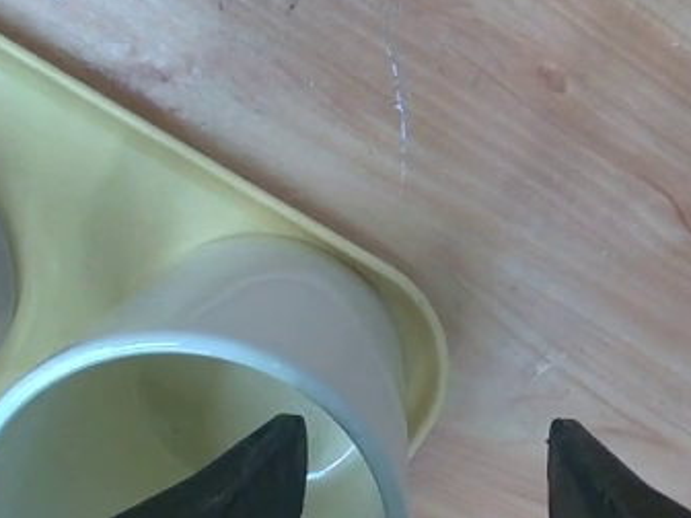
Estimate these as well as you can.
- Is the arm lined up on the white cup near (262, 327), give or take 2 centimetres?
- no
